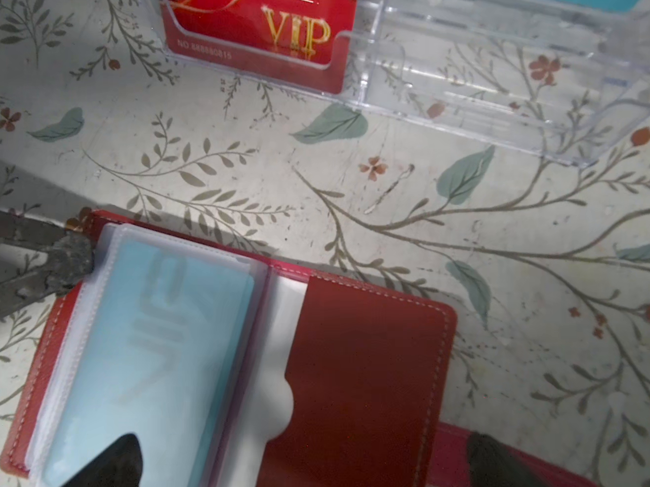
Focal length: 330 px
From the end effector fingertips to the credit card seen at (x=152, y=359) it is 66 mm.
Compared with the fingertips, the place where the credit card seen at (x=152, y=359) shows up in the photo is higher.
